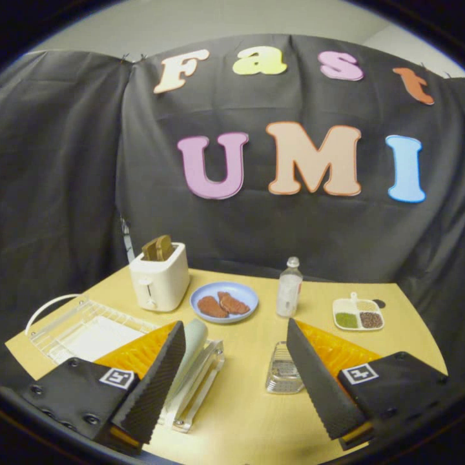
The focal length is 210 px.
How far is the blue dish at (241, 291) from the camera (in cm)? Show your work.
Actual size ≈ 20.0 cm
Edge pixels: (190, 302), (258, 302)
Size in pixels = 258 - 190 = 68 px
Depth = focal length × actual size / size in pixels = 210 × 20.0 / 68 = 61.8 cm
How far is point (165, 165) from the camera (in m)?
0.829
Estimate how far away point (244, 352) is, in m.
0.407
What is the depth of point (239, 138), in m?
0.742
